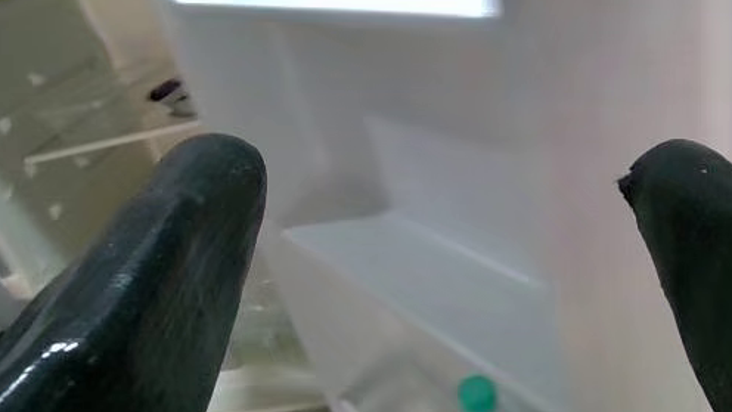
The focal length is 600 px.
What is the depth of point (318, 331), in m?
0.571
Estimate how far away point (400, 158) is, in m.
0.429
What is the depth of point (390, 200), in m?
0.465
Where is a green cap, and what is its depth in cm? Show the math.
Position in the image: (477, 392)
Edges: (458, 397), (495, 397)
Span in pixels = 495 − 458 = 37 px
Physical span ≈ 2.8 cm
Distance = focal length × physical span / span in pixels = 600 × 2.8 / 37 = 45.4 cm
